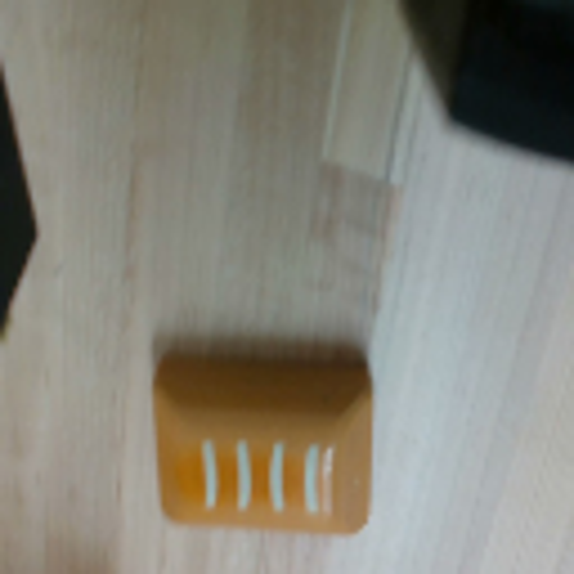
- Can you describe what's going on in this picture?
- A brownish-orange, rounded rectangular object with four pale stripes rests on a light wood-look surface. Dark gripper parts poke in from the left edge and the top right corner. The picture is rather blurry.
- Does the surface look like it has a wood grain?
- Yes, the surface has a pale wood grain pattern.
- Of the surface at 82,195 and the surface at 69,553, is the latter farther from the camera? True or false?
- true
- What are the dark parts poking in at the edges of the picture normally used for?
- Gripping and picking things up.
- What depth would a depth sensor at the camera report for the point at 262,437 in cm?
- 22.2 cm
